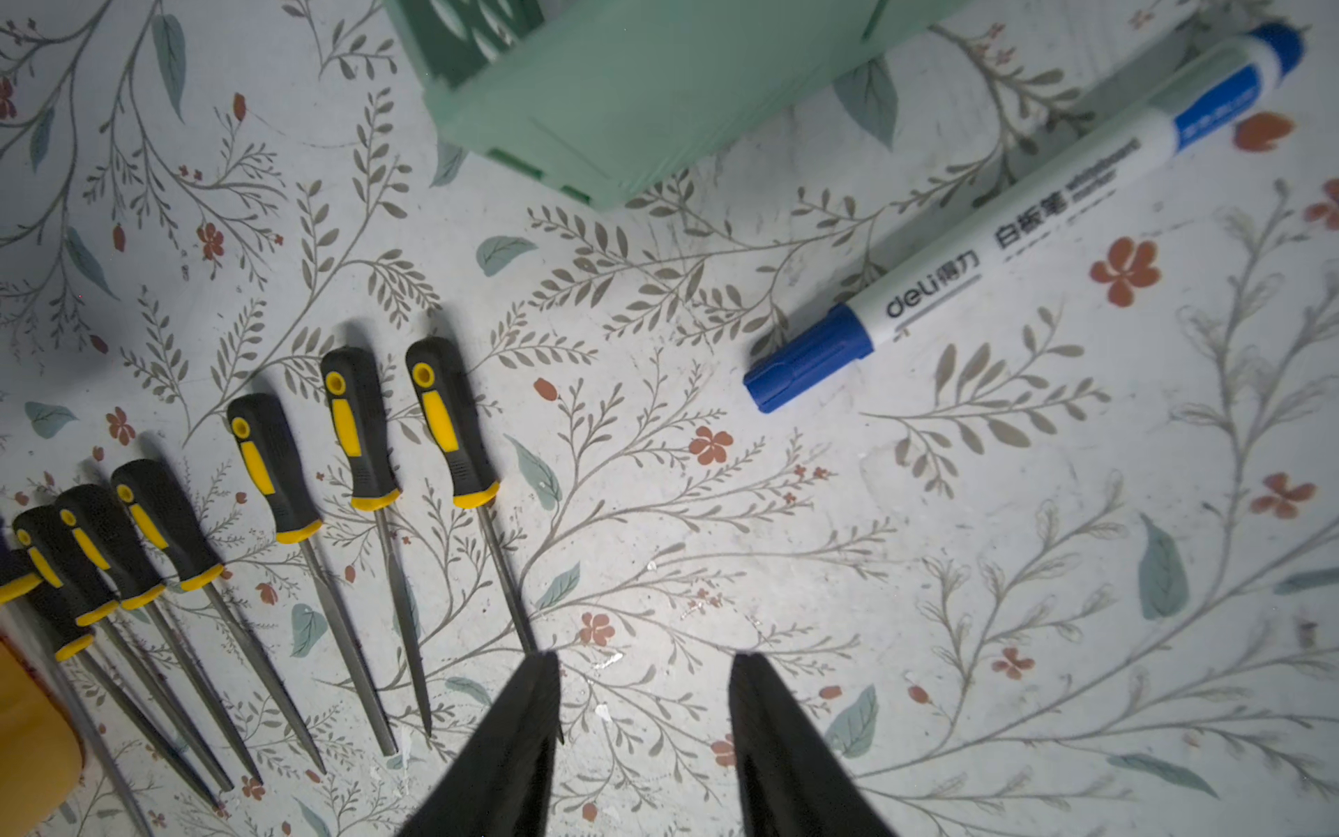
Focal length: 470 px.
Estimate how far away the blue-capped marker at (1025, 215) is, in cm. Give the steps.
Actual size ≈ 1.5 cm
Edge pixels: (1008, 189), (1041, 238)
Size in pixels = √((1041 − 1008)² + (238 − 189)²) = 59 px
Distance = focal length × actual size / size in pixels = 470 × 1.5 / 59 = 11.9 cm
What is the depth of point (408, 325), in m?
0.187
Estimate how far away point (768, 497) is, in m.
0.173
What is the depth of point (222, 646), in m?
0.252
